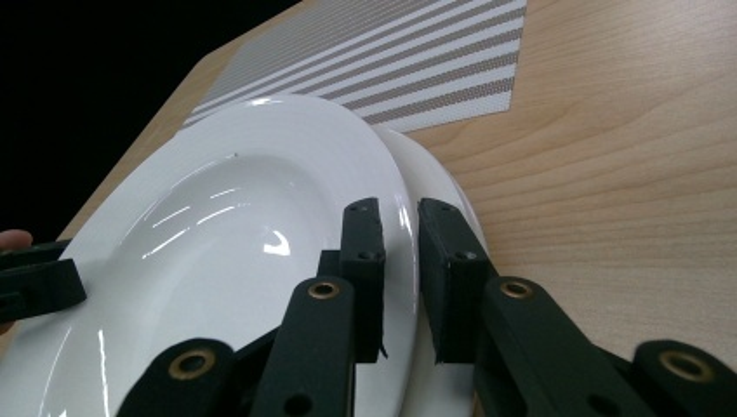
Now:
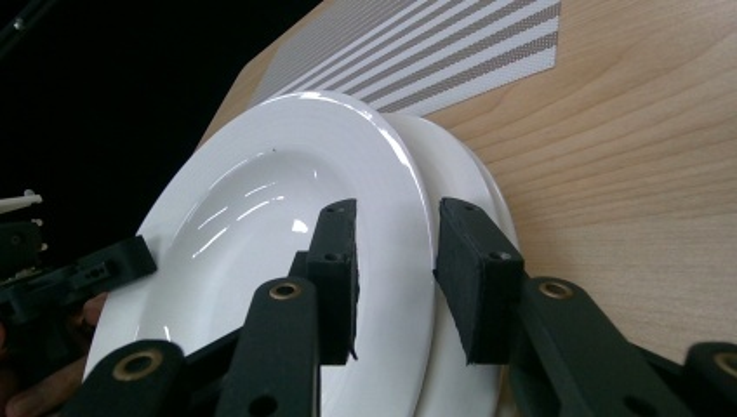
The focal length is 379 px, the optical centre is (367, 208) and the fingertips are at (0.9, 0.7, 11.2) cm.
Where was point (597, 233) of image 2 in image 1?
[533, 273]
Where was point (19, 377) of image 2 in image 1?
out of view
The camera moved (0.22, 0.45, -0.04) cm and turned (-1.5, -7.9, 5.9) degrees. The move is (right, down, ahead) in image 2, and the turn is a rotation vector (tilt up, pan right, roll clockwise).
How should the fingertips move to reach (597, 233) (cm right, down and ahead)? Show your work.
Match in image 1: (533, 273)
Lens distortion: small
Corrected for the turn = (533, 273) rotated by (1.5, 7.9, -5.9) degrees = (605, 246)
Shift in y = 246 - 233 = 13 px
Pixels from centre = 246 - 208 = 38 px
Depth = (focal length * move down - pixels from centre * move ahead) / shift = (379 * 0.45 - 38 * (-0.04)) / 13 = (170.55 - (-1.52)) / 13 = 172.07 / 13 = 13.2 cm
Right of the camera = (x - centre x) * depth / focal length = (597 - 367) * 13.2 / 379 = 8.0 cm
Down from the camera = (y - centre y) * depth / focal length = (233 - 208) * 13.2 / 379 = 0.9 cm
Offset = (right, down, depth) - fingertips = (8.0, 0.9, 13.2) - (0.9, 0.7, 11.2) = (7.1, 0.2, 2.0) cm
Is that point where the fingertips would close? no
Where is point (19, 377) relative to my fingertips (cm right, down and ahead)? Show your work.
Match in image 1: out of view, so can't triangulate
Estimated depth ≈ 22.7 cm
Right of the camera ≈ -21.0 cm
Down from the camera ≈ 10.2 cm
Offset = (right, down, depth) - fingertips = (-21.0, 10.2, 22.7) - (0.9, 0.7, 11.2) = (-21.9, 9.5, 11.5) cm
Is that point where the fingertips would close? no
